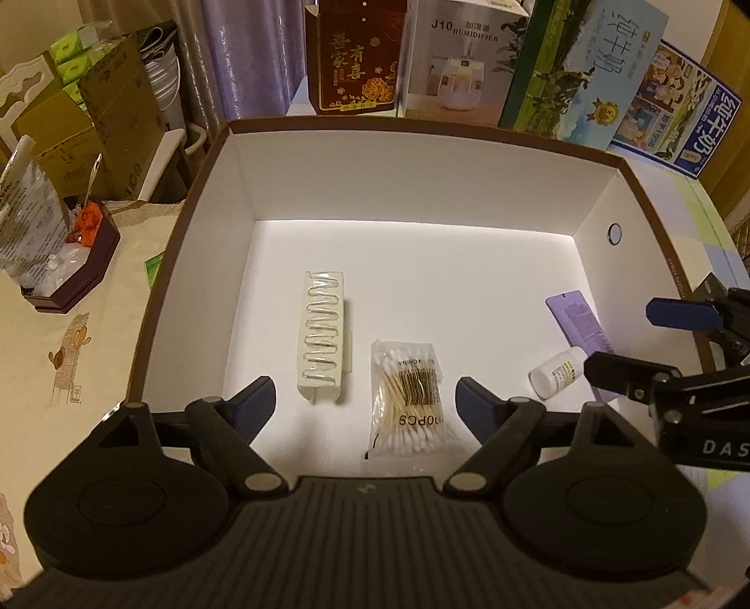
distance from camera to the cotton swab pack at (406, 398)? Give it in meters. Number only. 0.226
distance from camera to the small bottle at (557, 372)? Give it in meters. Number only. 0.237
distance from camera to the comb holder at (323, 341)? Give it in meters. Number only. 0.221
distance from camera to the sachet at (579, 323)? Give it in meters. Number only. 0.271
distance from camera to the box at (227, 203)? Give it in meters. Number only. 0.243
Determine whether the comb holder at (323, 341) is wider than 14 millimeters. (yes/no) Yes
